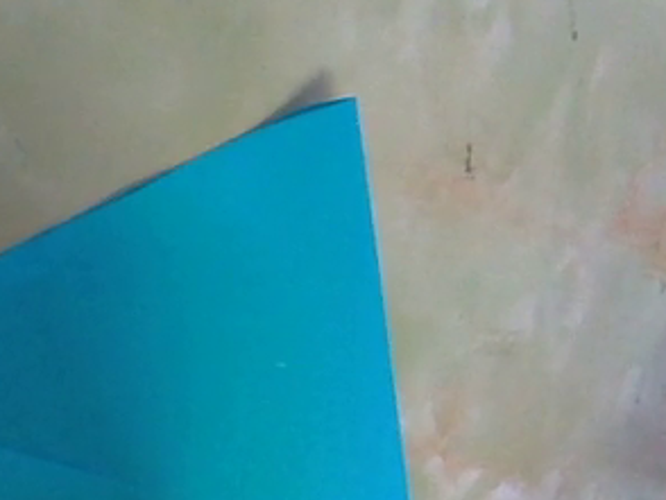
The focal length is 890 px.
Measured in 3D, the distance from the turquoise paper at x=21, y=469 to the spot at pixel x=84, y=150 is 2.6 centimetres.
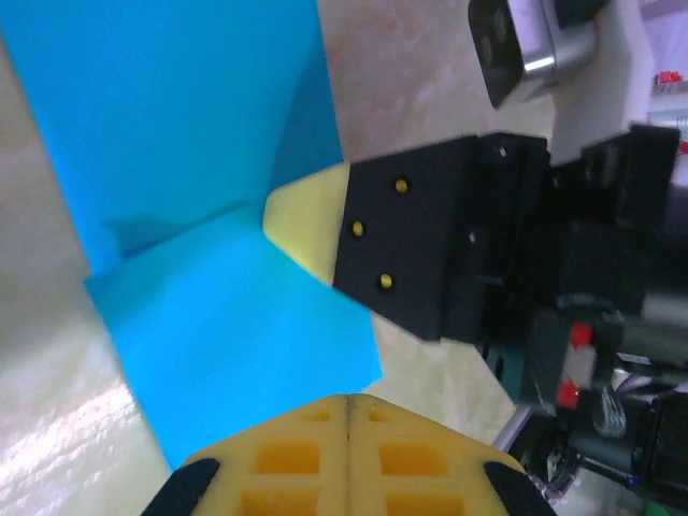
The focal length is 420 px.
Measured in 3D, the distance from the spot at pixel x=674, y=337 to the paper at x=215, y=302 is 13.1 centimetres.
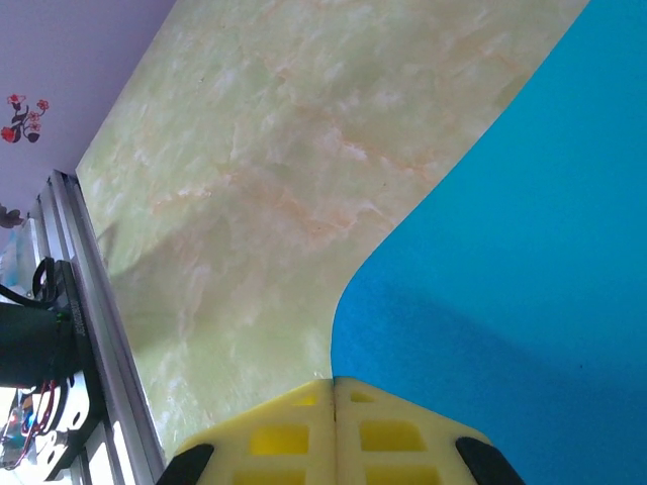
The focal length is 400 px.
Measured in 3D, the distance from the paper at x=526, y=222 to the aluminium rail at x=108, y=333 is 29.6 centimetres.
